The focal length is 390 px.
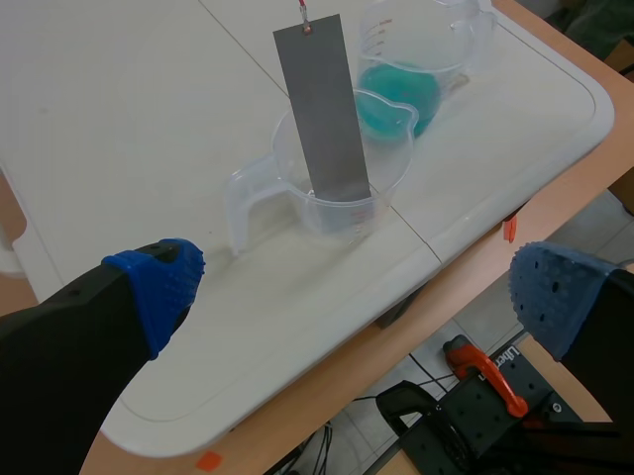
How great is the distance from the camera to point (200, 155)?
1.135ft

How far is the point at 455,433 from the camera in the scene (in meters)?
0.416

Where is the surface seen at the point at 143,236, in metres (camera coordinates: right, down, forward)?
(-0.143, -0.008, 0.313)

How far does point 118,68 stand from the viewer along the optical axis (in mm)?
386

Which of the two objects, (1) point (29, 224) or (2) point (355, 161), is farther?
(1) point (29, 224)

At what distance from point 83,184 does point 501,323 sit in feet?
3.971

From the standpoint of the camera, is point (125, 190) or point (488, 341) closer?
point (125, 190)

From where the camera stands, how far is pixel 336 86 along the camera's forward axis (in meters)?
0.258

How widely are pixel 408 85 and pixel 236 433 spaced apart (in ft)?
1.393

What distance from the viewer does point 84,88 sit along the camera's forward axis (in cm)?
37.4

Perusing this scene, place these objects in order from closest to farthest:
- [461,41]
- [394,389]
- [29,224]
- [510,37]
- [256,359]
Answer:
[256,359] < [29,224] < [461,41] < [510,37] < [394,389]

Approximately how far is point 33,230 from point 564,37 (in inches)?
35.55

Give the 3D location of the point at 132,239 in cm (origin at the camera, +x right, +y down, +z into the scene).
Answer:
(-15.1, -0.4, 31.1)

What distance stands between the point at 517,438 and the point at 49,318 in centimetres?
46.6

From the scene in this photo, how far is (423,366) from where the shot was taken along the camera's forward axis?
1.157m

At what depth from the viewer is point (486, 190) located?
0.338m

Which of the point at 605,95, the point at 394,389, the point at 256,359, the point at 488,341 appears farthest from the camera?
the point at 488,341

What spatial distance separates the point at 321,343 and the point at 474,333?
105.5 centimetres

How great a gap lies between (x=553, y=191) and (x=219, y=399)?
1.956 feet

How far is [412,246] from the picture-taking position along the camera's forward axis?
315 mm

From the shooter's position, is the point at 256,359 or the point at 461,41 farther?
the point at 461,41

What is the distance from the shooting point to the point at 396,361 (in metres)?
0.494

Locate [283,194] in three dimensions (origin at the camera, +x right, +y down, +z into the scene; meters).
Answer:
(-0.031, -0.043, 0.333)
